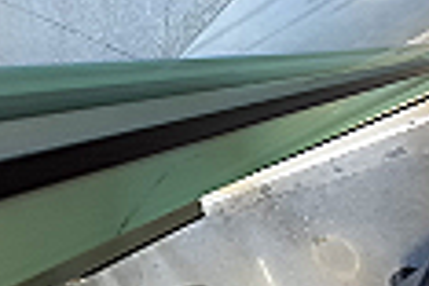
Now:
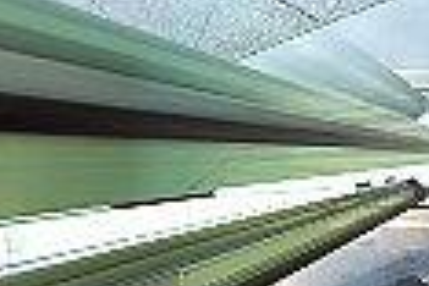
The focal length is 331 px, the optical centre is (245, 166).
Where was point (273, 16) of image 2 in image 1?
out of view
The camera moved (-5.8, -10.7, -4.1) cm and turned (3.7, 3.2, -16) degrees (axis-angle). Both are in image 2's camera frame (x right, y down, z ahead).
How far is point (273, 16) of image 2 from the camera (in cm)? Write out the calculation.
In image 1: out of view, so can't triangulate
Estimated depth ≈ 117.2 cm
